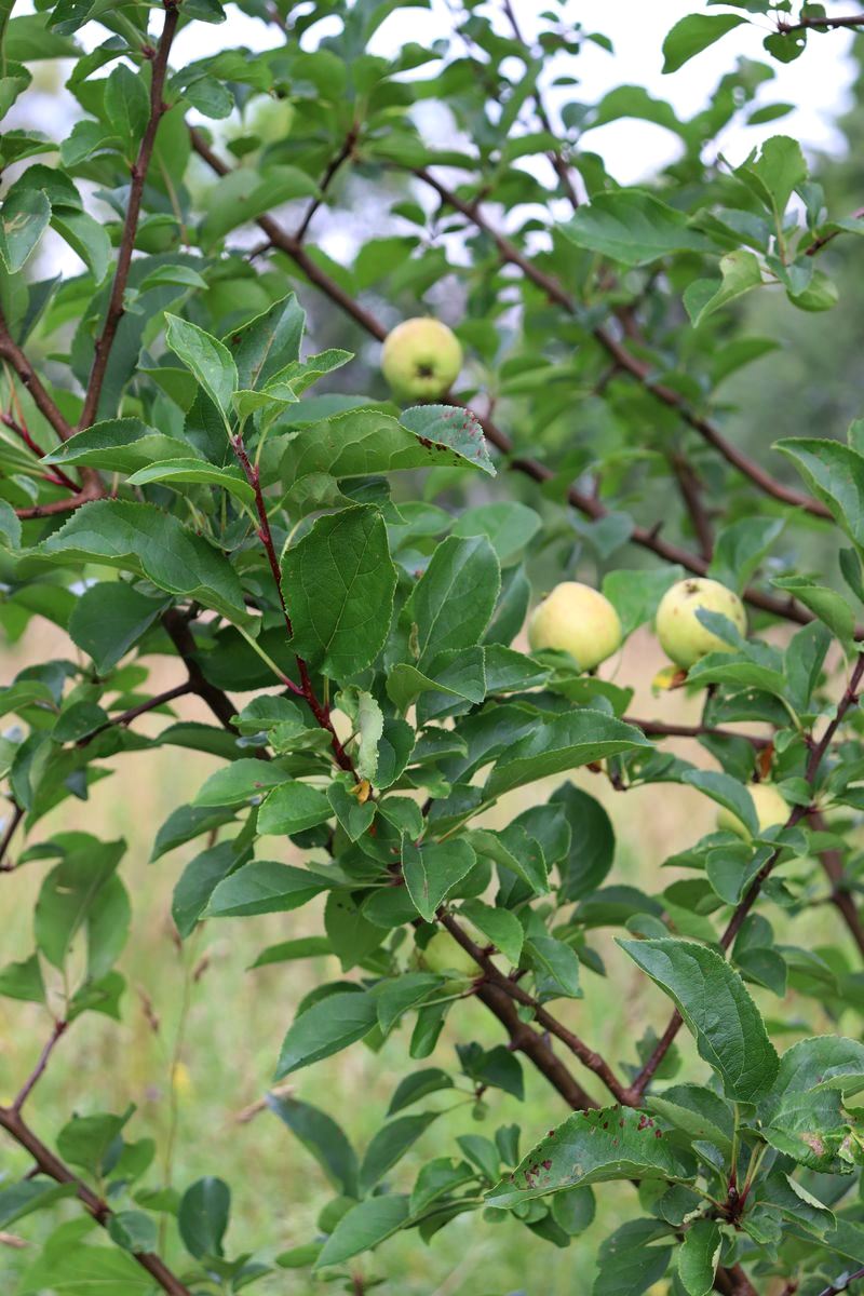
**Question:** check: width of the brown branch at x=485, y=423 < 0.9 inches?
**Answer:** Yes.

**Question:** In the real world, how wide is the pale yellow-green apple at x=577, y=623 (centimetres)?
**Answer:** 4.7 centimetres or so.

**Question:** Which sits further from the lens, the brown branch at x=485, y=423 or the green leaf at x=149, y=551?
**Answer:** I'd go with the brown branch.

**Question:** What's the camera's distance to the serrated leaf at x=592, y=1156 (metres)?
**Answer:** It's about 0.726 metres away.

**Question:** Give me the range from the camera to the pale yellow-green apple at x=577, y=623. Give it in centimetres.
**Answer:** That's 97.7 centimetres.

